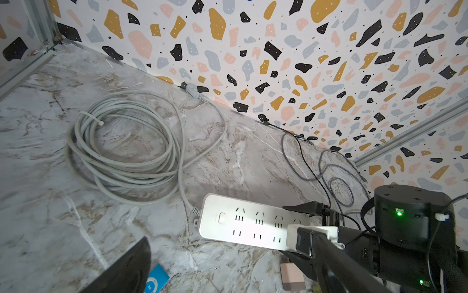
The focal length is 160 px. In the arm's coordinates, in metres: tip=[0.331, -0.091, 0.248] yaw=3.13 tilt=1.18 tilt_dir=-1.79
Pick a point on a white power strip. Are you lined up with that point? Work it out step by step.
White power strip: pixel (238, 221)
Spot straight below the gripper: (165, 273)
Offset right in the image ~ 0.094 m
Offset up in the image ~ 0.068 m
Image right, in the arm's axes = (cos(yaw), sin(yaw)) = (cos(3.13), sin(3.13)) = (-1.000, 0.012)
Image up, in the arm's axes = (-sin(yaw), cos(yaw)) = (-0.012, -1.000)
Move = offset right * image right + offset up * image up = 0.094 * (-1.000, 0.012) + 0.068 * (-0.012, -1.000) = (-0.095, -0.067) m
Target = tip + move = (0.331, -0.091) + (-0.095, -0.067) = (0.236, -0.158) m
Length of the move = sqrt((-0.095)**2 + (-0.067)**2) = 0.116 m
Lined up (within 0.02 m)? 0.116 >= 0.02, so no
